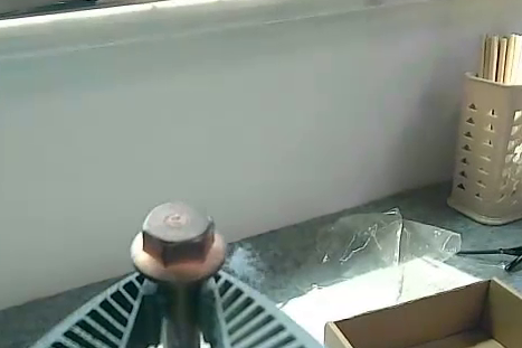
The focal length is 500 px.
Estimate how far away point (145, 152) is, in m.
0.498
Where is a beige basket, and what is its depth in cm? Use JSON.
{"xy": [500, 163], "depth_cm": 53.6}
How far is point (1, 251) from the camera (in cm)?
48.1
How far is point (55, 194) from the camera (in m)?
0.479
